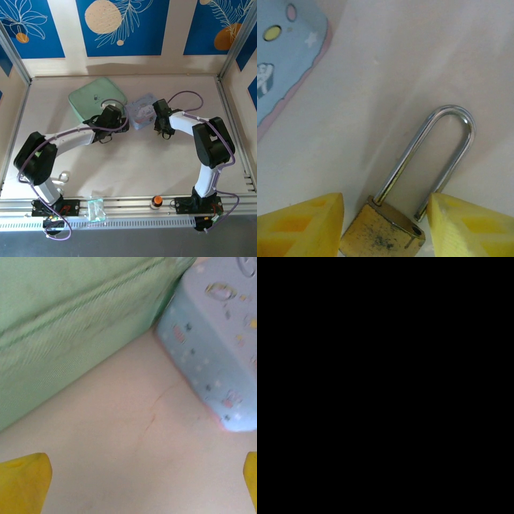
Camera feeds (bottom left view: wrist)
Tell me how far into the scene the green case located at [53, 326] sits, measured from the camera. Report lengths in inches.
3.9 inches
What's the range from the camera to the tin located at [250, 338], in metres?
0.136 metres
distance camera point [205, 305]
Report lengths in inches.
5.4 inches
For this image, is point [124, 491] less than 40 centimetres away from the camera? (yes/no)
Yes
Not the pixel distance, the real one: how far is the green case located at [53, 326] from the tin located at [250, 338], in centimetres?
12.3 centimetres
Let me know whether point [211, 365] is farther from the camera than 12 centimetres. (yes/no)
Yes
